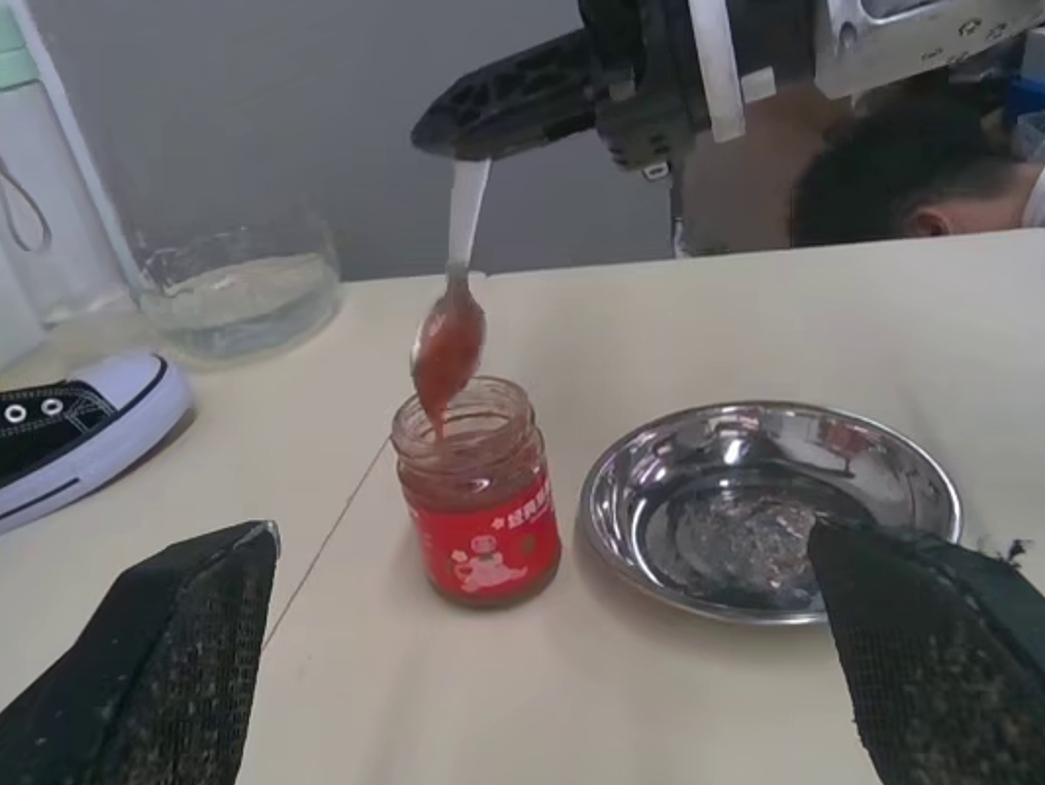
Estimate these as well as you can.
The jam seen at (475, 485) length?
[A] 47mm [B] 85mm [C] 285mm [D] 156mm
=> B
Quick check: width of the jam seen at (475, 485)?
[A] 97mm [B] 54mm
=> B
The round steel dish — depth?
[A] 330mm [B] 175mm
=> A
